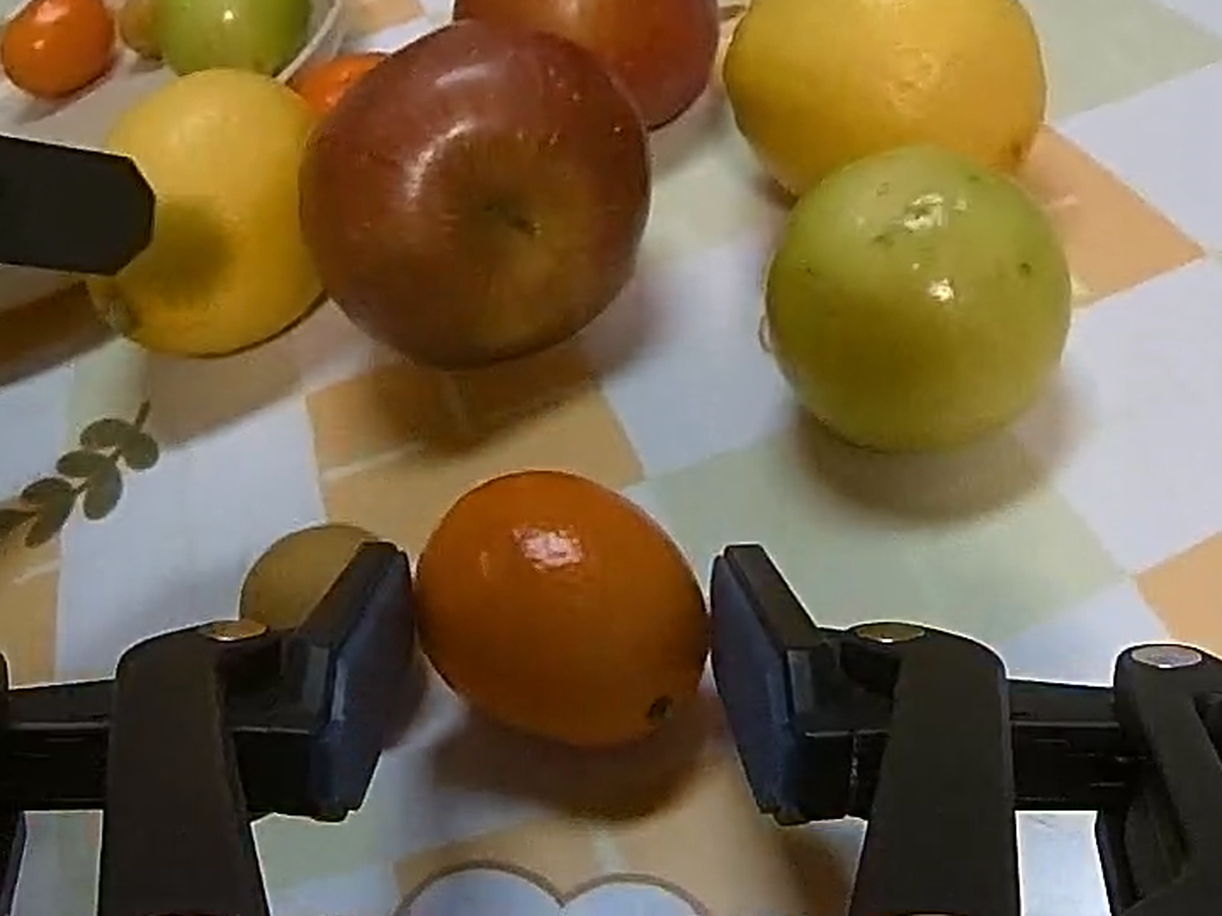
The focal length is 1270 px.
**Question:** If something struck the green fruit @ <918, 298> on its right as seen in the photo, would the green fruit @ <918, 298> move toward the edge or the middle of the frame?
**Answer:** the middle

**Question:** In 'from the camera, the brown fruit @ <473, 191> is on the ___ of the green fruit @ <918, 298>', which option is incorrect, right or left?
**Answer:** right

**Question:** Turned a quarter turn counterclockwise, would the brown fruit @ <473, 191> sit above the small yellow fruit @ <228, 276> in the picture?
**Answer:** yes

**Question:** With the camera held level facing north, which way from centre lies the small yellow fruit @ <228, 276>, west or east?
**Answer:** west

